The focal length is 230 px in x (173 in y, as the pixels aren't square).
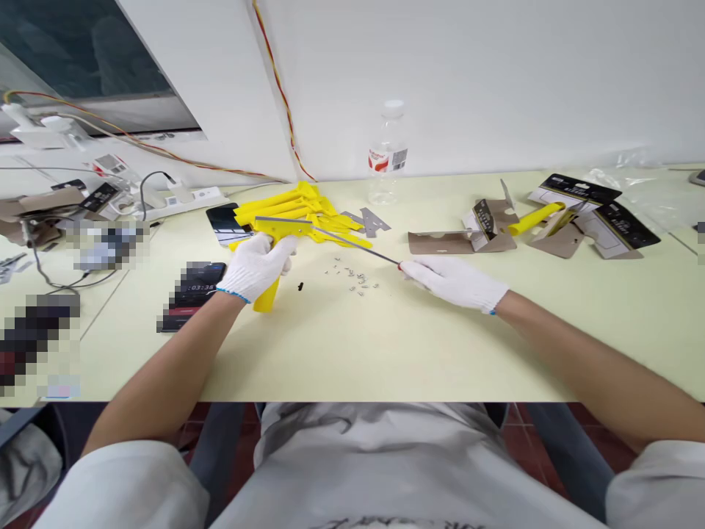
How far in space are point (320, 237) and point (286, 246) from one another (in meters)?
0.158

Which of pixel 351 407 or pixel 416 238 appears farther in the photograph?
pixel 416 238

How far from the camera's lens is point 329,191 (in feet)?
1.967

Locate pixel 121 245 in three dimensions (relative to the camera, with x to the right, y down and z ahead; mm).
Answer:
(-486, -53, 458)

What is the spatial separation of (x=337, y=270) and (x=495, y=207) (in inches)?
15.43

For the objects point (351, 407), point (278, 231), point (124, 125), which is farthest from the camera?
point (124, 125)

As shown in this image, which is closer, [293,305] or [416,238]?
[293,305]

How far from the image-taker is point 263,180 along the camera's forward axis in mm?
597

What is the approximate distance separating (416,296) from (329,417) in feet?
0.921

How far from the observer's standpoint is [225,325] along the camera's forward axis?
28.3 cm

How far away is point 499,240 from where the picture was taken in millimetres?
437

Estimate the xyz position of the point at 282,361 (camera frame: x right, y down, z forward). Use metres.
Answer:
(-0.099, 0.179, 0.318)

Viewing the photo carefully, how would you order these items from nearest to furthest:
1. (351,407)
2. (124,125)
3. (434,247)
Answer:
(351,407) → (434,247) → (124,125)

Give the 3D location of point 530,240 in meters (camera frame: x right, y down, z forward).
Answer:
(0.330, -0.060, 0.462)

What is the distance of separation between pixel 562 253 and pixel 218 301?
1.870ft

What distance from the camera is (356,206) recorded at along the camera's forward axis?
21.32 inches

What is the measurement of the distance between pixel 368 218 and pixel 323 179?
20.2cm

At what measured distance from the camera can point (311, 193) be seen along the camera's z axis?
523 mm

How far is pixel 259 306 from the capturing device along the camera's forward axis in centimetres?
35.2

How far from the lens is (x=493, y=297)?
285mm

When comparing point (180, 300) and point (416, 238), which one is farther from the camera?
point (416, 238)

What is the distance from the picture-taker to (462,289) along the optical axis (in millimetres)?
301

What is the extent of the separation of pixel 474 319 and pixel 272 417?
439 millimetres
